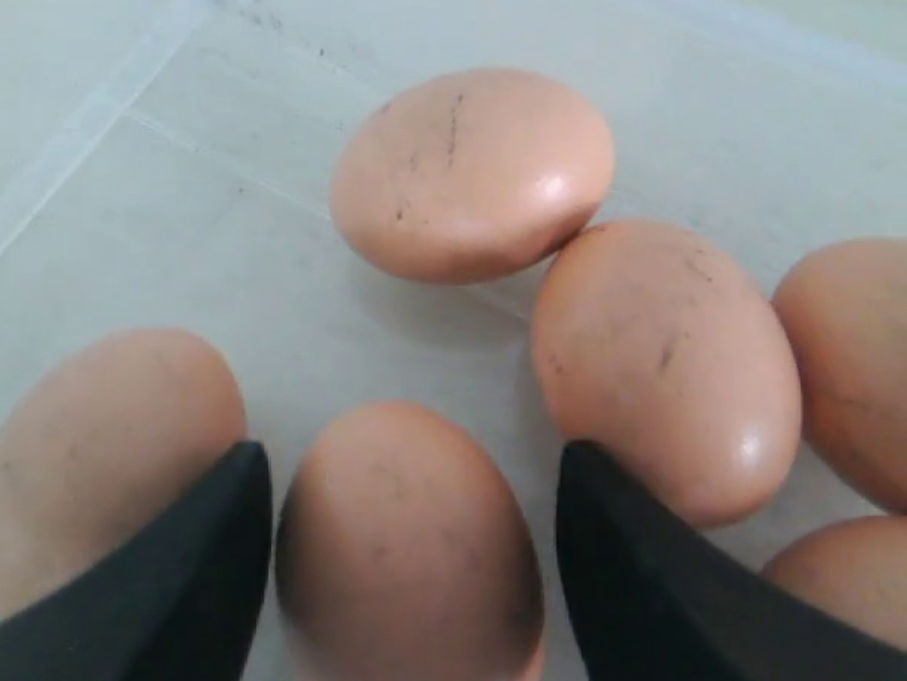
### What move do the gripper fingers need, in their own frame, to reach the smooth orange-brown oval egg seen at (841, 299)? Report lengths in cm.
I'd say 6.9 cm to the right, 2.8 cm up and 1.2 cm forward.

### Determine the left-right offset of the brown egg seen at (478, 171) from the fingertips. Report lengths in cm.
For the brown egg seen at (478, 171): 1.0 cm to the right.

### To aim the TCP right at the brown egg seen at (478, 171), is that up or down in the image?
The answer is up.

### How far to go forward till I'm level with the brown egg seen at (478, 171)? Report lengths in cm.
Still 2.8 cm.

